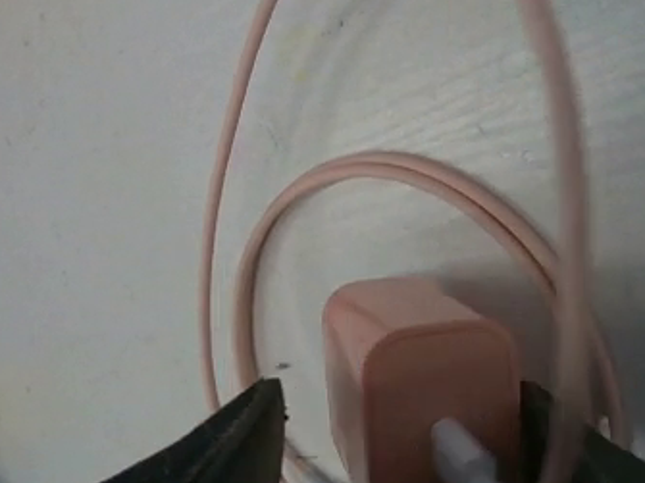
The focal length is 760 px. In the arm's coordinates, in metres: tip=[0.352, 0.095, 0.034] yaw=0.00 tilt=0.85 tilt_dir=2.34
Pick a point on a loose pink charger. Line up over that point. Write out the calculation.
Loose pink charger: at (399, 364)
Spot straight below the gripper: (395, 399)
Error right in the image ≈ 0.020 m
Error up in the image ≈ 0.019 m
Image right, in the arm's axes = (cos(yaw), sin(yaw)) = (cos(0.00), sin(0.00)) = (1.000, 0.000)
Image up, in the arm's axes = (-sin(yaw), cos(yaw)) = (0.000, 1.000)
Move = error right * image right + error up * image up = 0.020 * (1.000, 0.000) + 0.019 * (0.000, 1.000) = (0.020, 0.019) m
Target = tip + move = (0.352, 0.095) + (0.020, 0.019) = (0.372, 0.114) m
Distance to move = sqrt(0.020^2 + 0.019^2) = 0.028 m
Lined up to begin with (within 0.02 m)? 0.028 >= 0.02, so no
